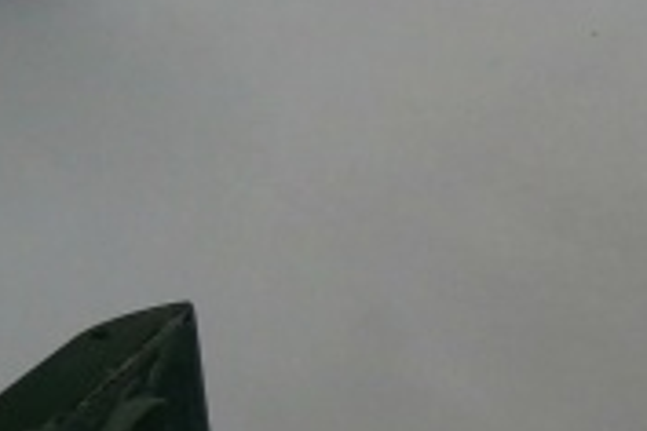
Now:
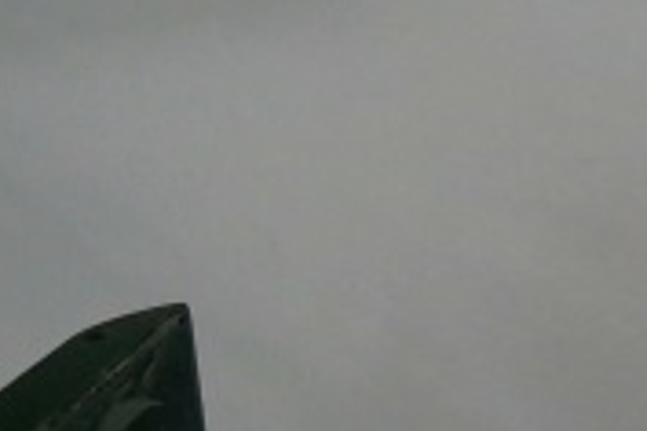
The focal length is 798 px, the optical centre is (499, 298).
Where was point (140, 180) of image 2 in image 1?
[27, 93]
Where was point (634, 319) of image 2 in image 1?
[541, 219]
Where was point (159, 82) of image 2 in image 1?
out of view
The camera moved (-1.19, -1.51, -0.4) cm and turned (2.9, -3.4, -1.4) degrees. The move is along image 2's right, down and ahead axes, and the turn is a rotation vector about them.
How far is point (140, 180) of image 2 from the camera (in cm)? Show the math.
In image 1: (27, 93)
Lens distortion: small
With the camera's turn undone = (27, 93) rotated by (-2.9, 3.4, 1.4) degrees = (98, 131)
Parallax in y = 131 − 180 = -49 px
Pixels from centre = 131 − 298 = -167 px
Depth = (focal length × move down − pixels from centre × move ahead) ÷ parallax = (798 × (-1.51) − (-167) × (-0.4)) ÷ (-49) = (-1204.98 − 66.8) ÷ (-49) = -1271.78 ÷ (-49) = 26.0 cm
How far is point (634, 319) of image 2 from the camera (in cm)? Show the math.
In image 1: (541, 219)
Lens distortion: small
With the camera's turn undone = (541, 219) rotated by (-2.9, 3.4, 1.4) degrees = (590, 261)
Parallax in y = 261 − 319 = -58 px
Pixels from centre = 261 − 298 = -37 px
Depth = (focal length × move down − pixels from centre × move ahead) ÷ parallax = (798 × (-1.51) − (-37) × (-0.4)) ÷ (-58) = (-1204.98 − 14.8) ÷ (-58) = -1219.78 ÷ (-58) = 21.0 cm
